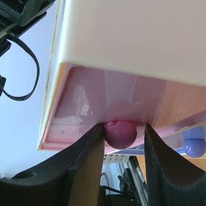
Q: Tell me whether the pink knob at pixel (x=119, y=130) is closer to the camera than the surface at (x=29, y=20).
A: yes
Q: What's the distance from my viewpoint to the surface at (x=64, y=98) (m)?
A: ~0.098 metres
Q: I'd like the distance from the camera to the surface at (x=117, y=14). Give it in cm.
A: ~7.6 centimetres
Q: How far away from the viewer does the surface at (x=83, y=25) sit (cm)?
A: ~7.3 centimetres
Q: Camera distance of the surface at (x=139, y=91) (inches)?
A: ~3.5 inches
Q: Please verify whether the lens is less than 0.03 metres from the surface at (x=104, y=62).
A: no
